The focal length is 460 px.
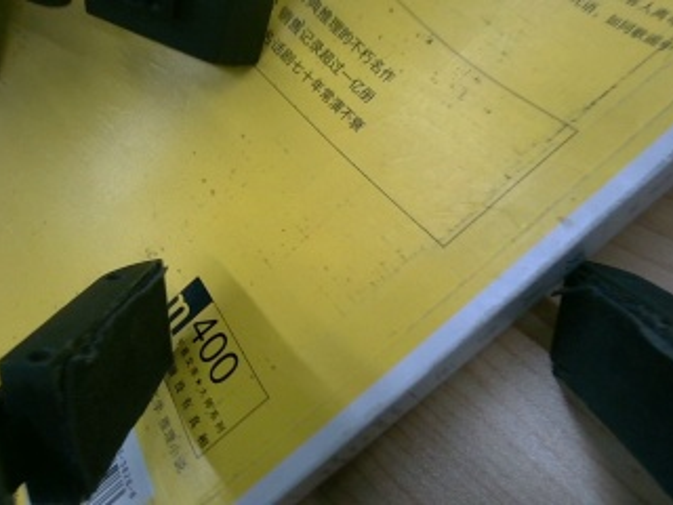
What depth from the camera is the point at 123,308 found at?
0.07m

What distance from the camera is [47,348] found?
0.06 metres

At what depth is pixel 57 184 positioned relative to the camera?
134 mm

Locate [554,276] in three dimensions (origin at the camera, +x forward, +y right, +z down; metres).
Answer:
(0.082, 0.038, 0.004)

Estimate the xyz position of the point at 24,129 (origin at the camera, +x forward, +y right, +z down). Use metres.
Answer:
(0.137, -0.096, -0.038)

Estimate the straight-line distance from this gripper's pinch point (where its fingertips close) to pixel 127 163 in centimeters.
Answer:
7.4

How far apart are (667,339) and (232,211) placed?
8.2 centimetres

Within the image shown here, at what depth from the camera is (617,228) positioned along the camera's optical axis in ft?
0.28

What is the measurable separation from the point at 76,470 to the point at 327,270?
0.05 m

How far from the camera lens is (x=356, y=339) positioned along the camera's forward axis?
0.09 metres

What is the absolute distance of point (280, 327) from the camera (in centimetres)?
9.3

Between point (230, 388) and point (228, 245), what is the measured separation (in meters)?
0.03

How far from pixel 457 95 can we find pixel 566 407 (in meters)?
0.07

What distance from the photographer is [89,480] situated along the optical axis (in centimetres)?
6.1

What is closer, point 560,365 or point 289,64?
point 560,365

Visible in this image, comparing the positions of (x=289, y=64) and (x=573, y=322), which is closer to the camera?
(x=573, y=322)

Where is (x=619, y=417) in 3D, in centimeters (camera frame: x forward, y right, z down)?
(7.3, 4.5, 2.6)

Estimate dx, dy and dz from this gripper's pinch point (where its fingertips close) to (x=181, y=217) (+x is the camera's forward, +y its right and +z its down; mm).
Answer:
(1, -44, -15)

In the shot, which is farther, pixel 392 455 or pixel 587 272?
pixel 392 455

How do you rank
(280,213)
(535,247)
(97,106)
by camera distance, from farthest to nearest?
1. (97,106)
2. (280,213)
3. (535,247)

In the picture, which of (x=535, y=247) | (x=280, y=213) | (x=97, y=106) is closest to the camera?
(x=535, y=247)

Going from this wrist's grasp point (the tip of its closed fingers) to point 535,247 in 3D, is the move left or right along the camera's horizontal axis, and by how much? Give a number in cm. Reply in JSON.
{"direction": "right", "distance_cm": 2.7}

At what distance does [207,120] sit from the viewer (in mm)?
123

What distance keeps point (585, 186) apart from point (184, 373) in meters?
0.09

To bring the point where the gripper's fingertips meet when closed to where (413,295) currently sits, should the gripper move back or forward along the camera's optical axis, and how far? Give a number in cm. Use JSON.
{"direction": "back", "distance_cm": 2.6}

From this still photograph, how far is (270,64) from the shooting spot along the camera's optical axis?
4.65 inches

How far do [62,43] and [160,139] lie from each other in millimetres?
44
